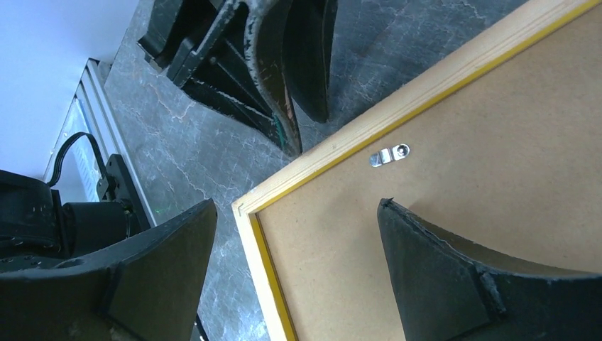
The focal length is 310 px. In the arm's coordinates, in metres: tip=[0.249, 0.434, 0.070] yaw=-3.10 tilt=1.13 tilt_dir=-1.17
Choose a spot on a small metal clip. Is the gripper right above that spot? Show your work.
Small metal clip: pixel (395, 153)
Where the gripper would land: (344, 207)
Error right in the image ≈ 0.033 m
Error up in the image ≈ 0.030 m
Image right, in the arm's axes = (cos(yaw), sin(yaw)) = (cos(-3.10), sin(-3.10)) = (-0.999, -0.042)
Image up, in the arm's axes = (-sin(yaw), cos(yaw)) = (0.042, -0.999)
Move = error right × image right + error up × image up = 0.033 × (-0.999, -0.042) + 0.030 × (0.042, -0.999) = (-0.032, -0.031) m
Goal = tip + move = (0.249, 0.434) + (-0.032, -0.031) = (0.217, 0.403) m
Distance to move = √((-0.032)² + (-0.031)²) = 0.045 m
Lined up (within 0.02 m)? 0.045 ≥ 0.02, so no
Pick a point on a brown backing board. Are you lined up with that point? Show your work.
Brown backing board: pixel (498, 174)
Where the gripper would land: (344, 207)
Error right in the image ≈ 0.082 m
Error up in the image ≈ 0.015 m
Image right, in the arm's axes = (cos(yaw), sin(yaw)) = (cos(-3.10), sin(-3.10)) = (-0.999, -0.042)
Image up, in the arm's axes = (-sin(yaw), cos(yaw)) = (0.042, -0.999)
Move = error right × image right + error up × image up = 0.082 × (-0.999, -0.042) + 0.015 × (0.042, -0.999) = (-0.081, -0.018) m
Goal = tip + move = (0.249, 0.434) + (-0.081, -0.018) = (0.168, 0.416) m
Distance to move = √((-0.081)² + (-0.018)²) = 0.083 m
Lined up (within 0.02 m)? 0.083 ≥ 0.02, so no
